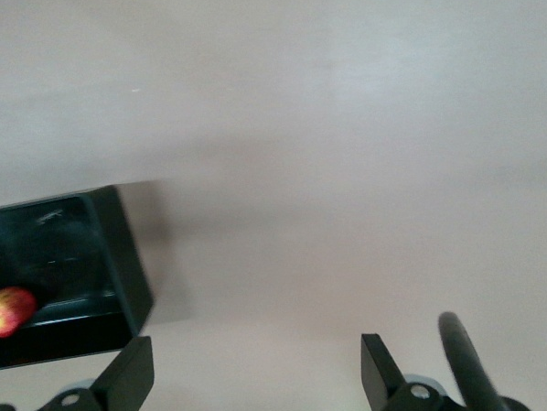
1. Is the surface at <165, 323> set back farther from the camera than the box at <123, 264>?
Yes.
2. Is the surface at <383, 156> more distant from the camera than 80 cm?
No.
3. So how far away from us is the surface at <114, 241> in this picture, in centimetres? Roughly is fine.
About 51 cm.
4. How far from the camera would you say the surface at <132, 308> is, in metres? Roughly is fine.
About 0.51 m.
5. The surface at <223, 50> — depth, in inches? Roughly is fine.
About 20 in.
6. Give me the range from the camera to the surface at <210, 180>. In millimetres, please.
About 553 mm.
